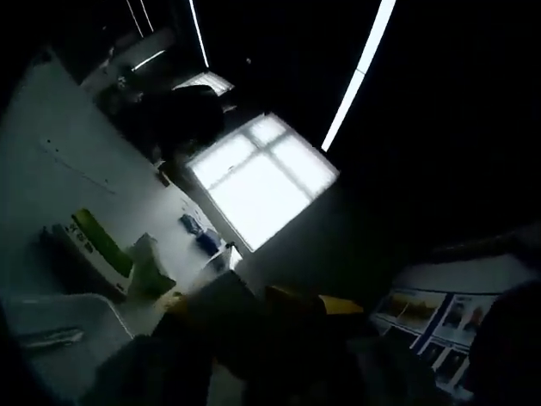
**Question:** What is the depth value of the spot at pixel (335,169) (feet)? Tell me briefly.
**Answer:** It's about 8.8 ft away.

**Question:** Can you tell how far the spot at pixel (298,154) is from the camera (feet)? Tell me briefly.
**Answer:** 9.2 ft.

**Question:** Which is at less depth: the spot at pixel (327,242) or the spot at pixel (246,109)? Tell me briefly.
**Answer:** Pretty sure it's the spot at pixel (327,242).

